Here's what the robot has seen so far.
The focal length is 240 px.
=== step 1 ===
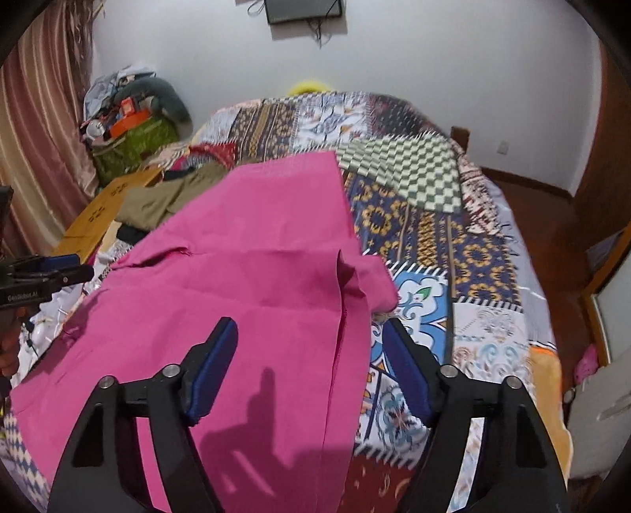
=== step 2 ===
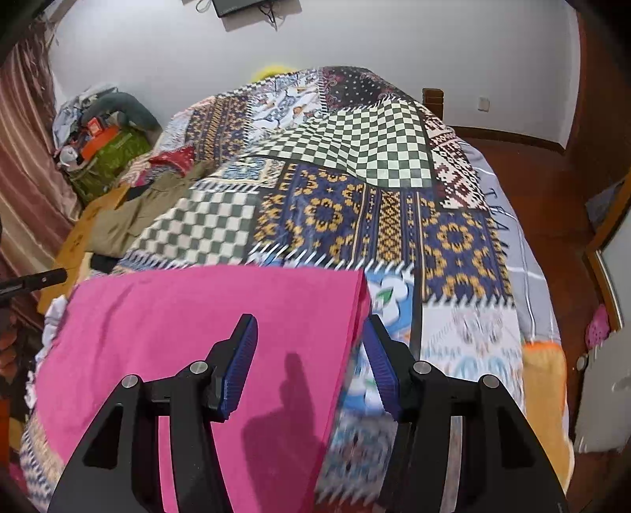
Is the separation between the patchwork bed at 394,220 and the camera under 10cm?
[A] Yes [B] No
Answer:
B
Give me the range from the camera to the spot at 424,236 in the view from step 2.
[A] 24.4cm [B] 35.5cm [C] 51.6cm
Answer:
A
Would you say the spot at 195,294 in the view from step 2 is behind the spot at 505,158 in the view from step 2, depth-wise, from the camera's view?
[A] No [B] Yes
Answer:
A
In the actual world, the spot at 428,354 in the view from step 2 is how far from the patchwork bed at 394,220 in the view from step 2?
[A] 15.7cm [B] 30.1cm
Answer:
A
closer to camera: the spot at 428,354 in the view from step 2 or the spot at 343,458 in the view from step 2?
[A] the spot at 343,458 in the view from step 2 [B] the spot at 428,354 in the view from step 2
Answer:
A
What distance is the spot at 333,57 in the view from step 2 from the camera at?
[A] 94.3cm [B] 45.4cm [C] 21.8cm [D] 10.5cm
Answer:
A
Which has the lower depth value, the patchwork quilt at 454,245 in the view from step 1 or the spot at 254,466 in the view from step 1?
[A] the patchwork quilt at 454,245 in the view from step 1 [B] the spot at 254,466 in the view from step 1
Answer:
B
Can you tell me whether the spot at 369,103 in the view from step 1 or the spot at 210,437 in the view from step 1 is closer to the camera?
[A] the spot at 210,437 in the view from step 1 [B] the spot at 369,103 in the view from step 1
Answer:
A
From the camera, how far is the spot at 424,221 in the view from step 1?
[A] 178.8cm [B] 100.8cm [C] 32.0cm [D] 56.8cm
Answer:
C
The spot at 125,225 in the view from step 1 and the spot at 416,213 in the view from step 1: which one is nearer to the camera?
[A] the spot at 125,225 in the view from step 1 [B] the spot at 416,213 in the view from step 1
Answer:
B
